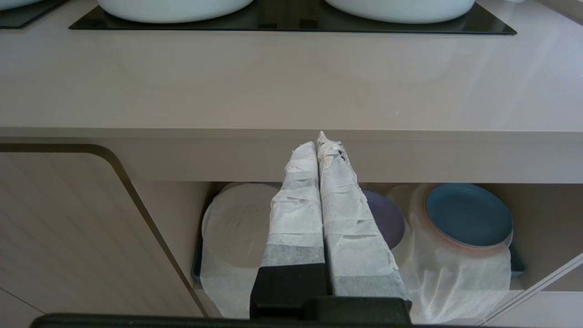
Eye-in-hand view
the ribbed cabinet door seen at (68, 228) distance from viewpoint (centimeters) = 45.4
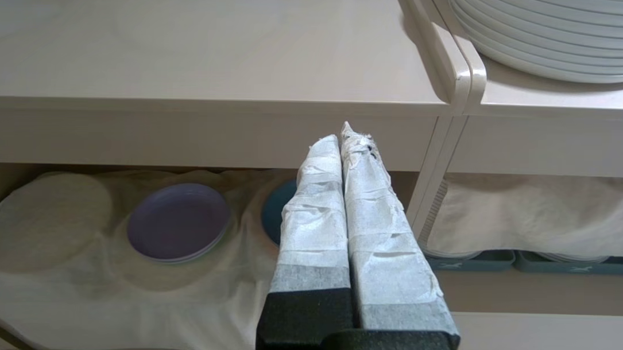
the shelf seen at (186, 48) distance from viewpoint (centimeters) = 39.5
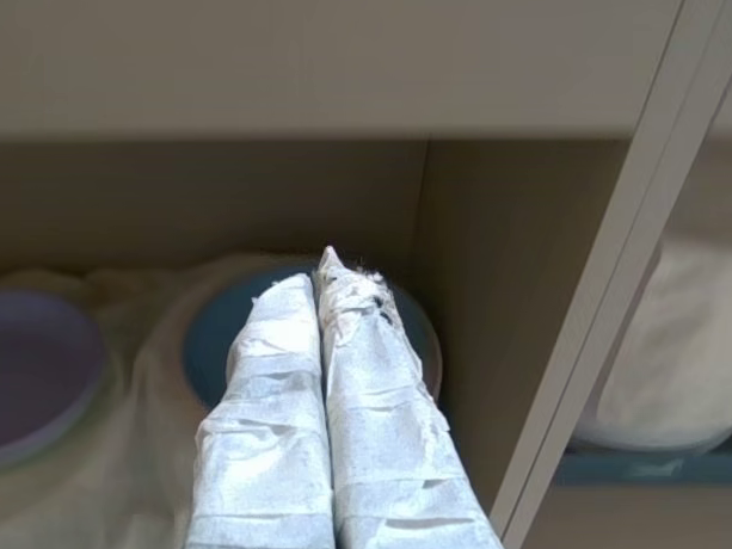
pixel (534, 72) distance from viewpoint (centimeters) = 30.7
